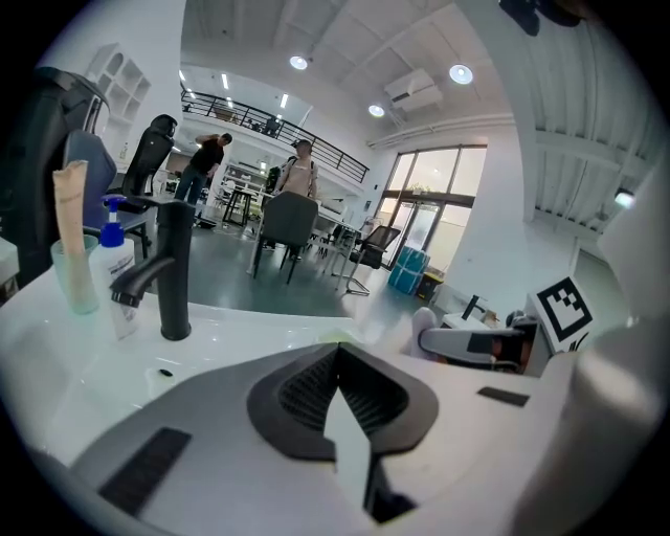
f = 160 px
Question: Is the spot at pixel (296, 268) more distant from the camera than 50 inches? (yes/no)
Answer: yes

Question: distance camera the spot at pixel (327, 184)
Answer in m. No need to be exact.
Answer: 5.79

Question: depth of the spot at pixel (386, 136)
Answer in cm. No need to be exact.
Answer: 434

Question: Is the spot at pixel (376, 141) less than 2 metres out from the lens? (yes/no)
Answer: no

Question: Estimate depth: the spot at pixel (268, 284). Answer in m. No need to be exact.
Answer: 1.31

